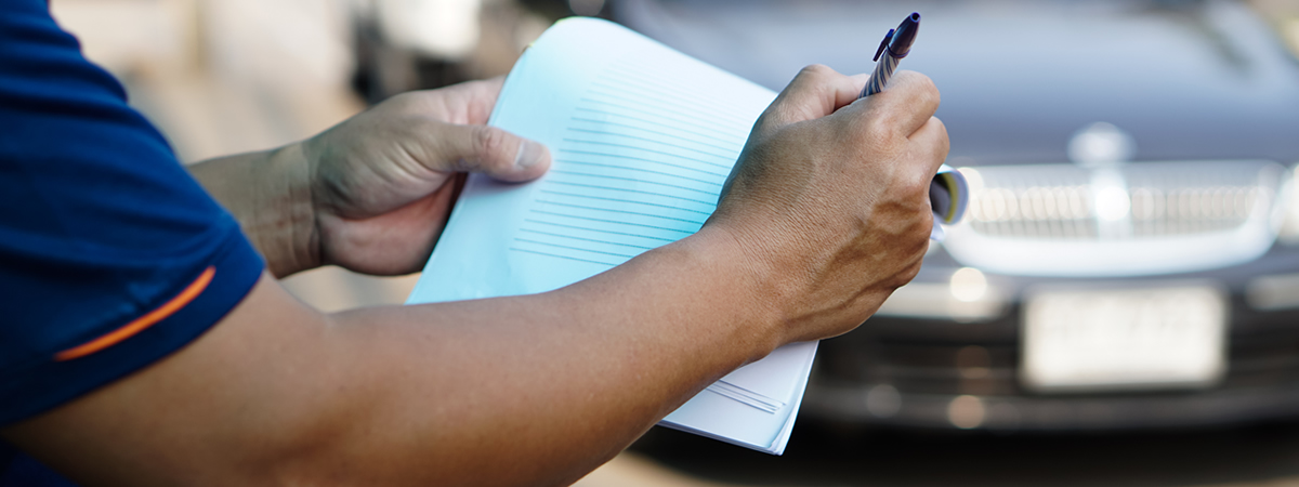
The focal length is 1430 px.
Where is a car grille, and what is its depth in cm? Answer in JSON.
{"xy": [1137, 200], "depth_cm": 245.5}
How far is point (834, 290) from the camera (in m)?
1.177
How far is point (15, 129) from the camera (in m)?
0.884
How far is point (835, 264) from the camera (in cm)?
116.9
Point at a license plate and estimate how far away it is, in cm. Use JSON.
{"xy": [1124, 339], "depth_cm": 235.1}
